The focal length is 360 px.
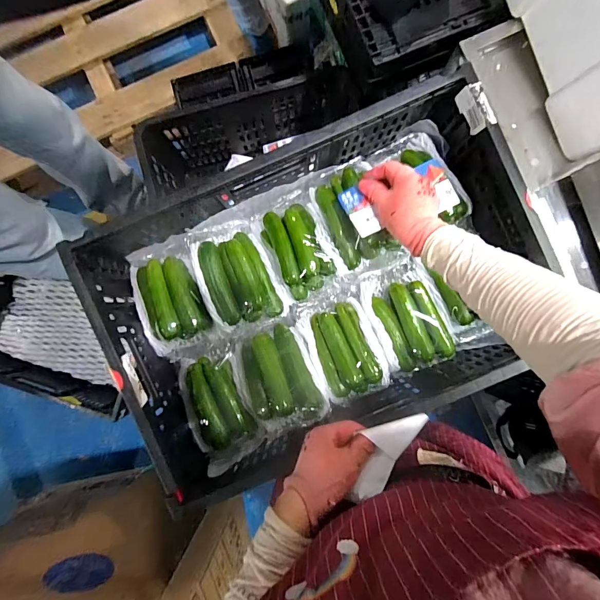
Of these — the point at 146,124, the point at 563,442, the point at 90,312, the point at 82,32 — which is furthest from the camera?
the point at 82,32

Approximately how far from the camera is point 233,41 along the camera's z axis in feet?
3.650

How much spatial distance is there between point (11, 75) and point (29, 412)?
120.8 centimetres

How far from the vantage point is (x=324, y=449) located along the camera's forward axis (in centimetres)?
40.1

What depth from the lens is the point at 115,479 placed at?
0.972 meters

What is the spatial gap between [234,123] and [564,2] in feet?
2.136

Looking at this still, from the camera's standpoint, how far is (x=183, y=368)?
1.943 feet

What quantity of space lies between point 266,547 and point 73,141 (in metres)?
0.918

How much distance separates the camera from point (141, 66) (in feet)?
4.054

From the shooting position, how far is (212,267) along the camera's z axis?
0.556m

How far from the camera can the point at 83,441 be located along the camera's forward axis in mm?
1293

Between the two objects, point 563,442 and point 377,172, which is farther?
point 377,172

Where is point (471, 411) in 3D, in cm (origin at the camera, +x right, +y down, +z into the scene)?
(52.7, 34.2, 110.3)

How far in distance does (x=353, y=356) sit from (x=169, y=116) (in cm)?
64.7

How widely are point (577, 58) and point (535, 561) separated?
516 millimetres

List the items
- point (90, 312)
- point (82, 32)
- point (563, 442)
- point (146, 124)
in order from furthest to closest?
point (82, 32) → point (146, 124) → point (90, 312) → point (563, 442)

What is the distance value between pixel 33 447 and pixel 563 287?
1.726m

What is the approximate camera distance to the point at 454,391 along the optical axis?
0.464m

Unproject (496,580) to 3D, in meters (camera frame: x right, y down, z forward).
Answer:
(0.112, 0.161, 0.205)

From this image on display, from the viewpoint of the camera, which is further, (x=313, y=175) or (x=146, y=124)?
(x=146, y=124)

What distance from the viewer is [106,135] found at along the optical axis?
1.142m

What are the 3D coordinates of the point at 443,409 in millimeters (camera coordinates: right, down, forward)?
(474, 362, 1183)

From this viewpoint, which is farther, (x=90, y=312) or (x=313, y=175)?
(x=313, y=175)
